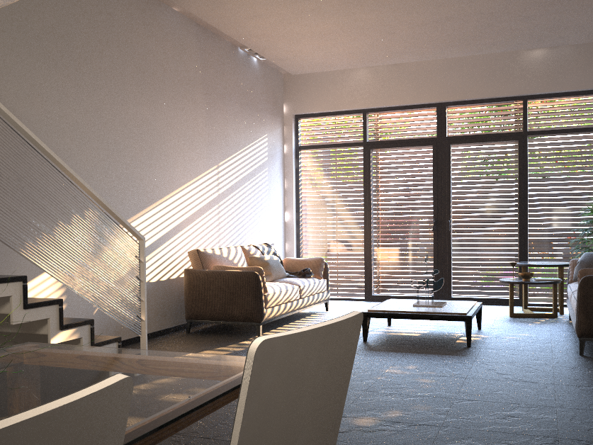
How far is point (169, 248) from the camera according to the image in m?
6.81

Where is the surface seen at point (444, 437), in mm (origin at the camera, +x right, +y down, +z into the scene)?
(778, 1130, 3252)

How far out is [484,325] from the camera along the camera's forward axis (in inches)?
275

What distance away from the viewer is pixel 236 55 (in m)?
8.42

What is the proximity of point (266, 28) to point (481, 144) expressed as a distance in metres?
3.60

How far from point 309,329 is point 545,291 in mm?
8255

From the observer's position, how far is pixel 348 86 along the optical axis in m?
9.53

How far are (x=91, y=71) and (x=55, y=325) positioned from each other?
105 inches

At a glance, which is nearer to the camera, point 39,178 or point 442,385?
point 39,178

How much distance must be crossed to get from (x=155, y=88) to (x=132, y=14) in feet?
2.46

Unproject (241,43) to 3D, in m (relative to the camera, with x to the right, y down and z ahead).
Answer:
(-0.68, -2.22, 7.88)

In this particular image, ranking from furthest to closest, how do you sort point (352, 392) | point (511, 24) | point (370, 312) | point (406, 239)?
1. point (406, 239)
2. point (511, 24)
3. point (370, 312)
4. point (352, 392)

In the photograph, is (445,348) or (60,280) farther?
(445,348)

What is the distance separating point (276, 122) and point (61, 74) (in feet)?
15.1

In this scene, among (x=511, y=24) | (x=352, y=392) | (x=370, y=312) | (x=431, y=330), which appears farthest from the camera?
(x=511, y=24)

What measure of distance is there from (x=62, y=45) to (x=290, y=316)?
4189 mm

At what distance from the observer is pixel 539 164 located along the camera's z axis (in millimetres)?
8697

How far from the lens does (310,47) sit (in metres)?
8.06

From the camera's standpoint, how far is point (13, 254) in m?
4.80

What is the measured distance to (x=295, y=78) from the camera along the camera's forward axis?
32.3 ft

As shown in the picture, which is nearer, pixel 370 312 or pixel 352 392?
pixel 352 392

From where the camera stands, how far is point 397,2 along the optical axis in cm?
652

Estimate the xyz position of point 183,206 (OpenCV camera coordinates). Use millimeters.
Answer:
(-1271, -178, 7100)
